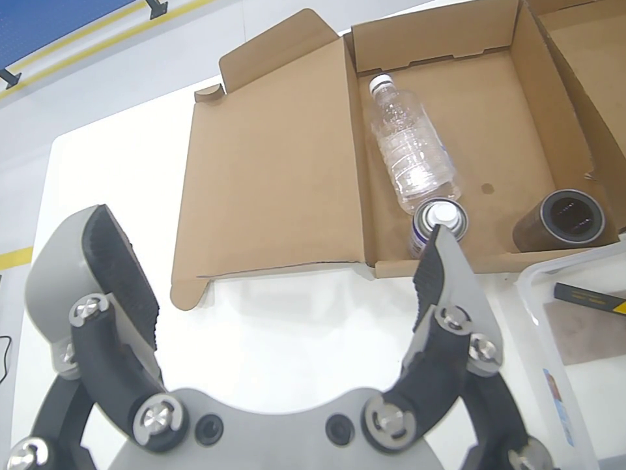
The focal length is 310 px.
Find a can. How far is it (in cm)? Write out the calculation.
Pixel: (435, 210)
Endpoints: (411, 233), (465, 211)
Apparent span = sqrt((465 - 411)**2 + (233 - 211)**2) = 58 px
Physical span ~ 4.8 cm
Distance = focal length * physical span / apparent span = 310 * 4.8 / 58 = 25.7 cm
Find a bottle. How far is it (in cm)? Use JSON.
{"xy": [418, 163], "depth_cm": 33.4}
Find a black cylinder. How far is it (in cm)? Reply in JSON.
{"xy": [569, 218], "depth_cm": 27.1}
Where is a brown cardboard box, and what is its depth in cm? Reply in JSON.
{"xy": [288, 182], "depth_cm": 38.6}
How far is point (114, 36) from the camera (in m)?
2.238
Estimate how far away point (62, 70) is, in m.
2.321
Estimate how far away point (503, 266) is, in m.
0.273
